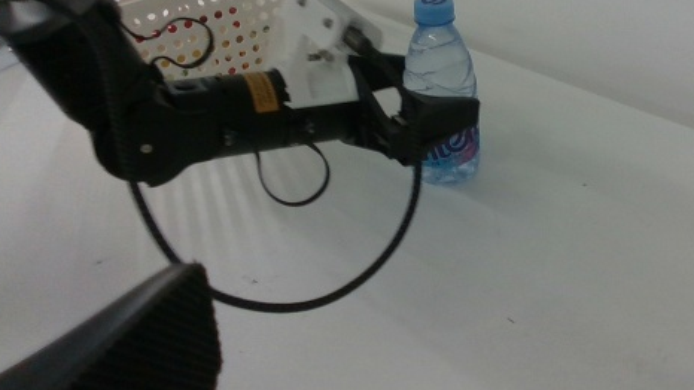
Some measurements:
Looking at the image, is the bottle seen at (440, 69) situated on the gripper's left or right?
left
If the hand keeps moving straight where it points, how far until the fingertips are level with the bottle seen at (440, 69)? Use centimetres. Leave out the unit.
42.0
